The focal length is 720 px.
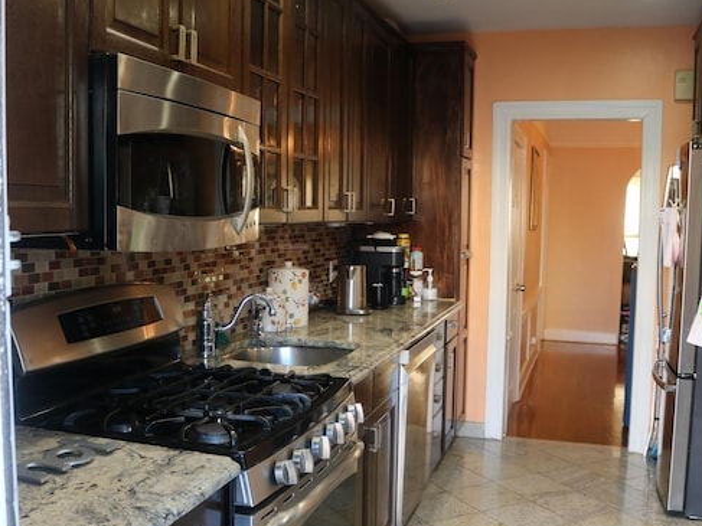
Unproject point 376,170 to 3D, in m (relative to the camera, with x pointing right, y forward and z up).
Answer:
(0.14, 3.78, 0.48)

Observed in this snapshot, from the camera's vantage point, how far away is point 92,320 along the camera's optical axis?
1.91 meters

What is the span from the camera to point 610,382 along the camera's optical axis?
20.5 feet

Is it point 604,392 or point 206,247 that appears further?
point 604,392

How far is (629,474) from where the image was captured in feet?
12.9

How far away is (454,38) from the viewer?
178 inches

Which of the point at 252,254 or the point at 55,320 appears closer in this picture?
the point at 55,320

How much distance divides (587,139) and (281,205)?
19.2 ft

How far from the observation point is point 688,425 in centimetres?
326

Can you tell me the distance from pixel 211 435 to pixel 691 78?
3.71m

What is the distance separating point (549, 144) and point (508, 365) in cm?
403

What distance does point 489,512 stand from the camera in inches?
134

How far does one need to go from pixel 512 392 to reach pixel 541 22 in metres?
2.55

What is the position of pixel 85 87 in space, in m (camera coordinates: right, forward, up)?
(-0.56, 1.54, 0.37)

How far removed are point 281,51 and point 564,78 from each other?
2.40 metres

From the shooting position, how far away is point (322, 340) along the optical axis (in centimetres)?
286

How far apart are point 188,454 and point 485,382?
3.38 m

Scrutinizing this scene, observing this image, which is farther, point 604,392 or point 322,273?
point 604,392

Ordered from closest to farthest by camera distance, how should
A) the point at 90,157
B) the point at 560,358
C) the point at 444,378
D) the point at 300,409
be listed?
the point at 90,157 → the point at 300,409 → the point at 444,378 → the point at 560,358

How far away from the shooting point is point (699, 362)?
127 inches

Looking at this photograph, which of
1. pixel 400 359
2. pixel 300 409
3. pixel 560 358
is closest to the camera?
pixel 300 409

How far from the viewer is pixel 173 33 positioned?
1.83 meters

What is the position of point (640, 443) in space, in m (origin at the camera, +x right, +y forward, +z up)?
(1.73, 4.29, -1.08)
